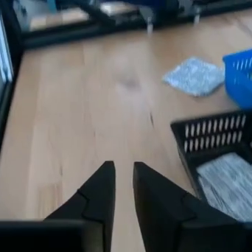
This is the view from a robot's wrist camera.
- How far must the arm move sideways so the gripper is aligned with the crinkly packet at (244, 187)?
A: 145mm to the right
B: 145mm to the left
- A
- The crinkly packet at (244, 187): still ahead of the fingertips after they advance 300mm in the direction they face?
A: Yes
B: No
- B
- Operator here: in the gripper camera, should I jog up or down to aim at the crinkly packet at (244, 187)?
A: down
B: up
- A
